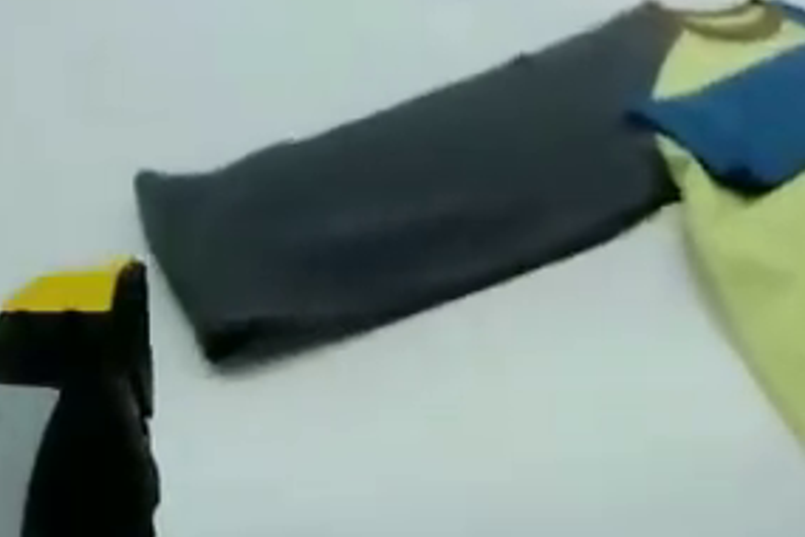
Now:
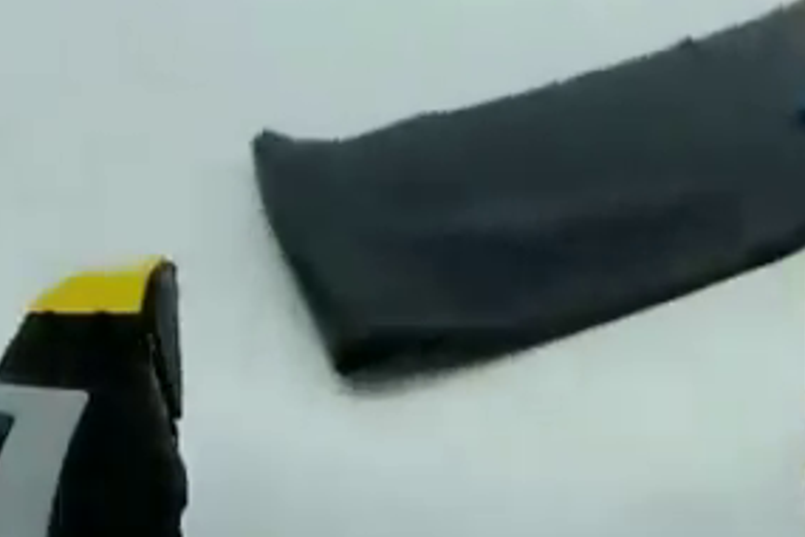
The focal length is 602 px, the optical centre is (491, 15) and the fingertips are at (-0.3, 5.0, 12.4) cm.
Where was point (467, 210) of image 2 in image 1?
[320, 223]
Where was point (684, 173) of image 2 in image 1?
[506, 178]
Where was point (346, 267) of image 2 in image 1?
[211, 274]
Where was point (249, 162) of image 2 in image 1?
[132, 196]
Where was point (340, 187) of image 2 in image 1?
[209, 212]
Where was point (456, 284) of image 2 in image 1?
[302, 283]
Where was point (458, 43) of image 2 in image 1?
[315, 76]
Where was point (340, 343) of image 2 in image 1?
[209, 335]
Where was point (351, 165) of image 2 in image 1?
[218, 192]
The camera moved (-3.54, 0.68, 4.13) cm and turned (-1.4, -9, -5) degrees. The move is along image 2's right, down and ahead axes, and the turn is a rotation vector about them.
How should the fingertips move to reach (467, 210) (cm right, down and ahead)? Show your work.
Match in image 1: (320, 223)
Lens distortion: too large to triangulate
Estimated depth ≈ 20.3 cm
Right of the camera ≈ -0.8 cm
Down from the camera ≈ 6.8 cm
From the fingertips = (right, down, depth) - fingertips = (-0.8, 6.8, 20.3) - (-0.3, 5.0, 12.4) = (-0.5, 1.8, 7.9) cm
Is that point where the fingertips would close? no
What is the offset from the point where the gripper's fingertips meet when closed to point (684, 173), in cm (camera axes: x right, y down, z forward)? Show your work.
Match in image 1: (506, 178)
Lens distortion: too large to triangulate
Estimated depth ≈ 23.4 cm
Right of the camera ≈ 8.0 cm
Down from the camera ≈ 6.6 cm
From the fingertips = (right, down, depth) - fingertips = (8.0, 6.6, 23.4) - (-0.3, 5.0, 12.4) = (8.3, 1.6, 11.0) cm
Is that point where the fingertips would close? no
